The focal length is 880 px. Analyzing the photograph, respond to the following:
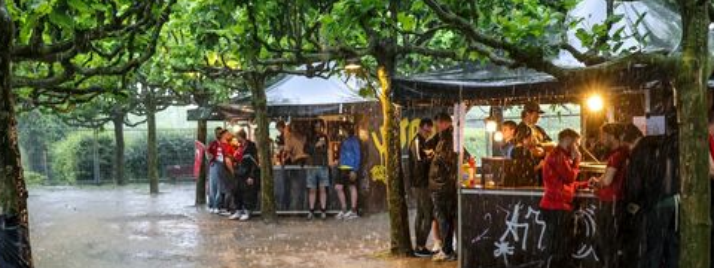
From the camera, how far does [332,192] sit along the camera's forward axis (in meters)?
19.0

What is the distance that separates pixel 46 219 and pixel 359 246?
30.2ft

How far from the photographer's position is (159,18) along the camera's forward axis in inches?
439

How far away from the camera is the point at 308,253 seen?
1263 centimetres

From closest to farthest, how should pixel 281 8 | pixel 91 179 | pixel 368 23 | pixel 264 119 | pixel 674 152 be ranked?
1. pixel 674 152
2. pixel 368 23
3. pixel 281 8
4. pixel 264 119
5. pixel 91 179

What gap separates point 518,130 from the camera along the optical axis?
444 inches

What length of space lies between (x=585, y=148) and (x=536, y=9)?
2804 millimetres

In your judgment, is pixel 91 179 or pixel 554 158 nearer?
pixel 554 158

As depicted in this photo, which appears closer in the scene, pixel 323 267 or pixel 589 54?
pixel 589 54

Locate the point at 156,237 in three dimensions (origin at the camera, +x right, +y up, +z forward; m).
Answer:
(-3.43, -1.78, 15.24)

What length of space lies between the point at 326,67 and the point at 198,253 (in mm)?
5520

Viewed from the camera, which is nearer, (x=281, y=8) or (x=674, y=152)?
(x=674, y=152)

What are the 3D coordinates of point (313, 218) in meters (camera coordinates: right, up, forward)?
(-0.90, -1.74, 18.18)

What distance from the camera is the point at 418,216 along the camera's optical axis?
12.1 metres

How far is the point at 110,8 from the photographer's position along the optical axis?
978 centimetres

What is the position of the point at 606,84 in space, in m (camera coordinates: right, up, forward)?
(2.58, 0.52, 8.94)

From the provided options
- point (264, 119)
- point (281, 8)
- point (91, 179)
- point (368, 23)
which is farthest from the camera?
point (91, 179)

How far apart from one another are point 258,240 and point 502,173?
5.47m

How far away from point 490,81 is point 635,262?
2.67 metres

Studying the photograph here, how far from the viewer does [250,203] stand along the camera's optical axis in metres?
18.7

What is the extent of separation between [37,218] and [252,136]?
18.7 feet

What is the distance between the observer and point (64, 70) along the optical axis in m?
11.1

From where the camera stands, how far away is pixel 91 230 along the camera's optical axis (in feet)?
55.3
